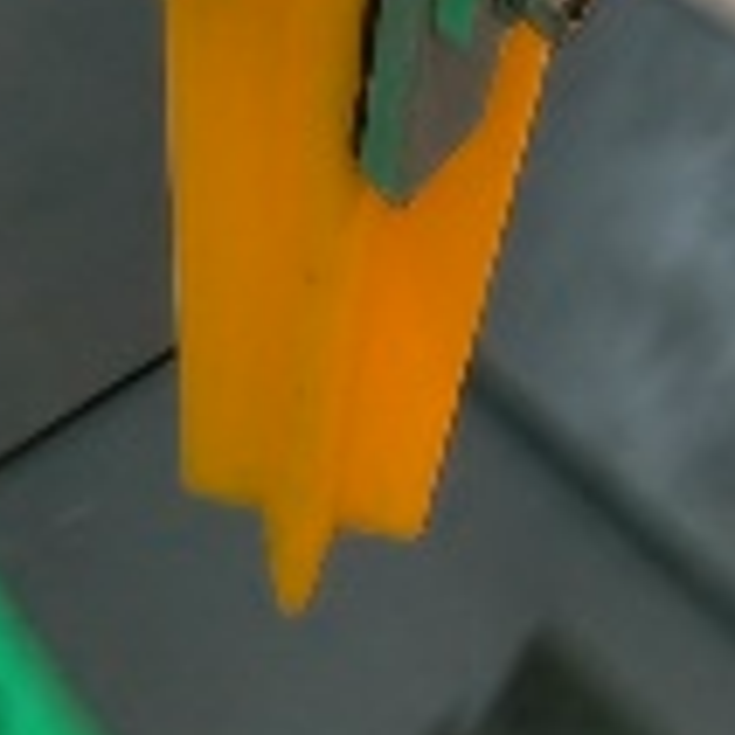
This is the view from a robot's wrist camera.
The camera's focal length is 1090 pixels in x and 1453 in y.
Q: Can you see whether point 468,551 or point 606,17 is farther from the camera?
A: point 606,17
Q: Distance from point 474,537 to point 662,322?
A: ~0.139m
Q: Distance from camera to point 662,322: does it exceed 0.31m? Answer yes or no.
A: yes
